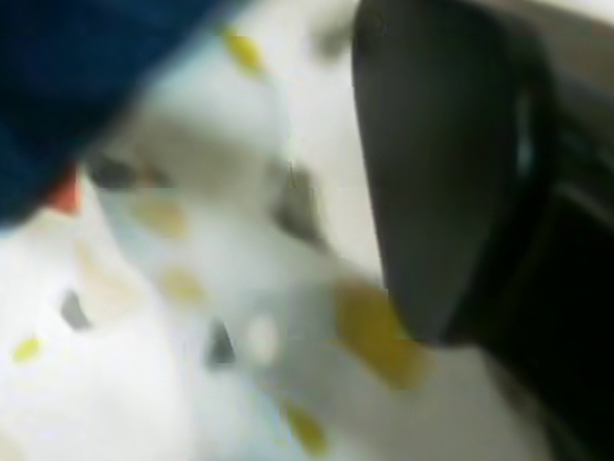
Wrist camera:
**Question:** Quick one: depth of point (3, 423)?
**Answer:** Roughly 6.6 in.

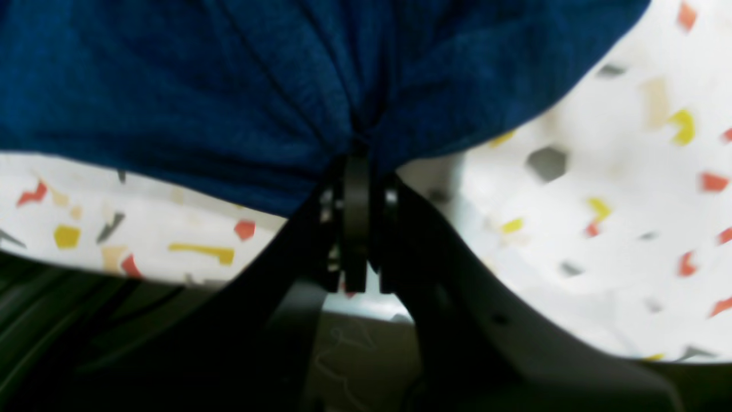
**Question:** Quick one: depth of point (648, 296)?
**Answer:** Roughly 5.0 in.

